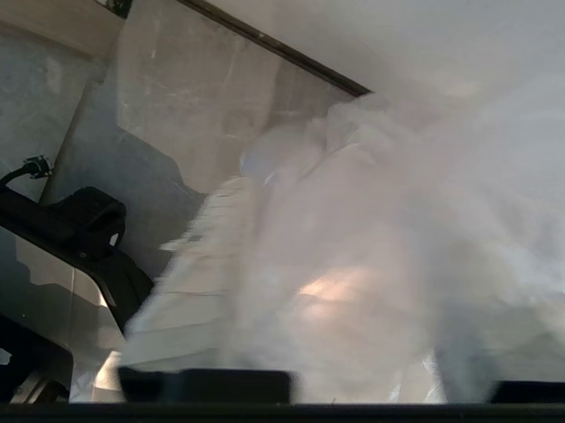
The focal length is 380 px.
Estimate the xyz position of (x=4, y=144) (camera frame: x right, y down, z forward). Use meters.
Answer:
(-0.466, -0.113, 0.651)

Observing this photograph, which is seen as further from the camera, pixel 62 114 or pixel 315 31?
pixel 62 114

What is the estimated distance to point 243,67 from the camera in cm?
59.5

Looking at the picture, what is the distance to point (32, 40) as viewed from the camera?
62.0 centimetres

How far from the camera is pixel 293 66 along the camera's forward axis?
586 mm

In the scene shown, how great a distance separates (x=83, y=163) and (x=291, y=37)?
1.333 ft

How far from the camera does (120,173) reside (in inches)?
25.30

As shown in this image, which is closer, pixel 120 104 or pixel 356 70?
pixel 356 70

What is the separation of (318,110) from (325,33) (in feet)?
0.645

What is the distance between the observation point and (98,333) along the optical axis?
0.425 meters

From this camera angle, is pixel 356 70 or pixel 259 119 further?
pixel 259 119

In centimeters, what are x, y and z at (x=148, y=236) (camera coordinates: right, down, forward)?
(-22.7, 4.2, 65.3)

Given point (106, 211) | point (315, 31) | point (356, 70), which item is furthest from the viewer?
point (106, 211)

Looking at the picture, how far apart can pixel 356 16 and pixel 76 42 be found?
0.420 metres

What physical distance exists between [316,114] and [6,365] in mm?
520

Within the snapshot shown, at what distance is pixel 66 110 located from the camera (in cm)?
63.2

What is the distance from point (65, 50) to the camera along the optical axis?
618 millimetres

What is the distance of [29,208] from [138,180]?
20.0 cm

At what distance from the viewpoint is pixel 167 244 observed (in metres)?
0.654

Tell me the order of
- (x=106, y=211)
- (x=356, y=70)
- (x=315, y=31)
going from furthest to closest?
(x=106, y=211)
(x=356, y=70)
(x=315, y=31)

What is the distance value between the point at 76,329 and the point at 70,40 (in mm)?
382

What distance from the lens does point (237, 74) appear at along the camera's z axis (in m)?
0.597

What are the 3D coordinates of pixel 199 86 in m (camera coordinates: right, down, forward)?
(-0.130, -0.199, 0.606)
